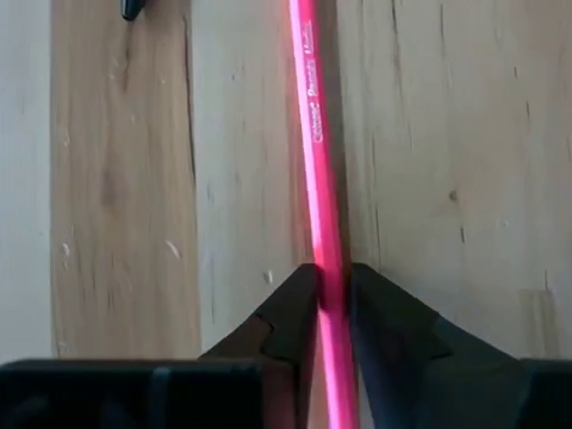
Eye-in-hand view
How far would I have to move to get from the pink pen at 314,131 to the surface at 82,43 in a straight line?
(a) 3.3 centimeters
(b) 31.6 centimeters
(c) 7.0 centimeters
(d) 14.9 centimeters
(c)
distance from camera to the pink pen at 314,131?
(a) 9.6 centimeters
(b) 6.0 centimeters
(a)
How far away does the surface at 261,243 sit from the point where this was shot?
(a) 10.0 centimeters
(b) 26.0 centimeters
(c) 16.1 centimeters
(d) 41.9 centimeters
(a)
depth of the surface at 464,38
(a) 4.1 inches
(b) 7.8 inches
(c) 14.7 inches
(a)
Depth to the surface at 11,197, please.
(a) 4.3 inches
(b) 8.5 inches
(a)
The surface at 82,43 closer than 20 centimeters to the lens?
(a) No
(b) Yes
(b)
